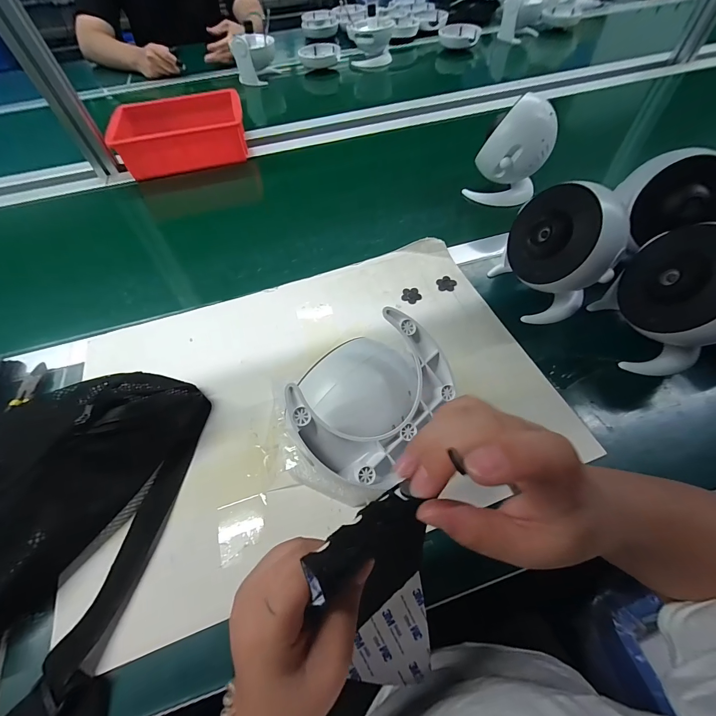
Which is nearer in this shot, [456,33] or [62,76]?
[62,76]

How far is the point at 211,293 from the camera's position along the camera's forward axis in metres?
0.97

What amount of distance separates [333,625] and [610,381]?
1.216ft

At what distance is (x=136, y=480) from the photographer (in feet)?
1.05

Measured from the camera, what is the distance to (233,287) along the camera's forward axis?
1000 millimetres

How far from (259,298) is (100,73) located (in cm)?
127.7

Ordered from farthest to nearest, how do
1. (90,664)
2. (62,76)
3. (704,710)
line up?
(62,76) → (90,664) → (704,710)

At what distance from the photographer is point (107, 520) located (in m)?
0.31

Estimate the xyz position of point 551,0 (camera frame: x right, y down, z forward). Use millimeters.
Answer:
(614, -1133, 1069)

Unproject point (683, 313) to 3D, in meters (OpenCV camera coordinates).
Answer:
(0.301, -0.041, 0.312)

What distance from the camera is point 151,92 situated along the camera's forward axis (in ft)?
3.15

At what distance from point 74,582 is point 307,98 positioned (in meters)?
1.18

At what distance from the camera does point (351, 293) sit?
17.98 inches

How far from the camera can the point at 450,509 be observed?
161mm

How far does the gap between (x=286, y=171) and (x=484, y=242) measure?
1.901 ft

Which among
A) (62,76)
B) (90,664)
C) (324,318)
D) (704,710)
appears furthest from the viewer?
(62,76)

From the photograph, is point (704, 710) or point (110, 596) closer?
point (704, 710)

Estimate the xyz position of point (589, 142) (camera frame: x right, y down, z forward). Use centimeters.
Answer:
(72.2, -67.1, 105.0)

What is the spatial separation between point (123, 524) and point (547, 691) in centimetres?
35.8

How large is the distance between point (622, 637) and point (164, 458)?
539 millimetres

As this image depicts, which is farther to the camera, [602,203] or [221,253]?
[221,253]

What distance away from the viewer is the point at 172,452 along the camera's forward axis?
33.5 centimetres

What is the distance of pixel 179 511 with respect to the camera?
0.31 m
